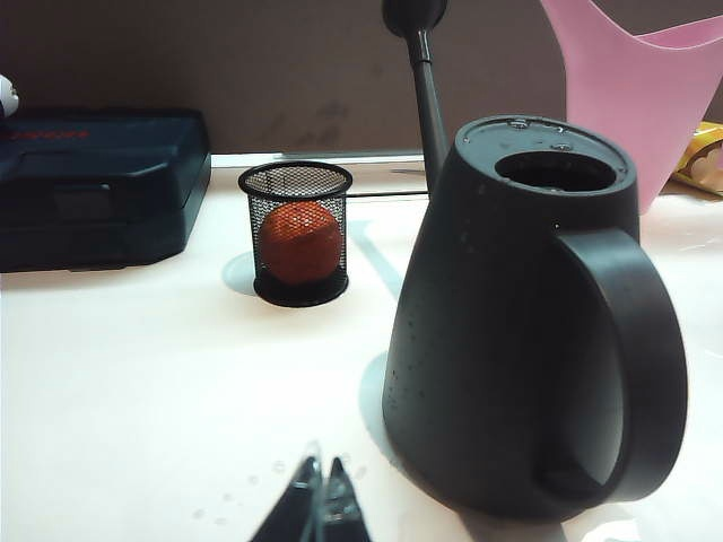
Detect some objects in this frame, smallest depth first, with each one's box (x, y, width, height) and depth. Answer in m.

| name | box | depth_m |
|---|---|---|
| black kettle | [383, 115, 304, 406] | 0.214 |
| black mesh cup | [238, 161, 114, 146] | 0.383 |
| red ball | [259, 201, 83, 85] | 0.391 |
| black spoon | [382, 0, 66, 195] | 0.399 |
| dark blue case | [0, 110, 210, 162] | 0.429 |
| pink plastic container | [540, 0, 183, 213] | 0.512 |
| white round object | [0, 76, 19, 41] | 0.528 |
| yellow snack bag | [671, 122, 52, 74] | 0.667 |

